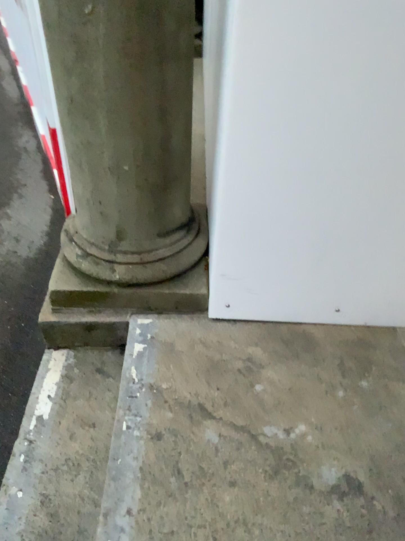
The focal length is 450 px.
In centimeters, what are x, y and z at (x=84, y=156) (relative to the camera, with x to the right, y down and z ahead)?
(-36, -33, 135)

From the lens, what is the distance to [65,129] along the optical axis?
1311mm

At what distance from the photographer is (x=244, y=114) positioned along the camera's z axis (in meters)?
1.11

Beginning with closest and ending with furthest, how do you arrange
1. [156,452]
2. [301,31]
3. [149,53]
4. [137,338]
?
[301,31], [149,53], [156,452], [137,338]

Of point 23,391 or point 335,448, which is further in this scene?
point 23,391

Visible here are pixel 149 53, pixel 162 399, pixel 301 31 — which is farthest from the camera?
pixel 162 399

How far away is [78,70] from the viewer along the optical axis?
1166 millimetres

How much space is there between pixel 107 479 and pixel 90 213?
0.83 meters

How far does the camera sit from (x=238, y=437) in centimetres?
128

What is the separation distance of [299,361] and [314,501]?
0.44 metres

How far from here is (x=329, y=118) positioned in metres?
1.12

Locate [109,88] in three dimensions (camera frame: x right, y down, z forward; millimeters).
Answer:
(-243, -465, 1179)

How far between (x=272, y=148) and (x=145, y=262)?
618mm

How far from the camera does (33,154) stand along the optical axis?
3.00 m

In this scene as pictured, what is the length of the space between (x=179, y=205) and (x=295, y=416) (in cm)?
79

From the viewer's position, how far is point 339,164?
1211 millimetres

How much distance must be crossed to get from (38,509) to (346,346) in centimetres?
108

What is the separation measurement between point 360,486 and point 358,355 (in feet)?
1.44

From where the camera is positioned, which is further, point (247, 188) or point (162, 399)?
point (162, 399)

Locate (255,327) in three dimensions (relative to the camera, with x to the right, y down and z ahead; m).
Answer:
(0.19, 0.22, 1.59)

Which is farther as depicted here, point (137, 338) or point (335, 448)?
point (137, 338)

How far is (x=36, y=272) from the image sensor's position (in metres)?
2.08

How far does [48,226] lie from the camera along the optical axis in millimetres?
2371
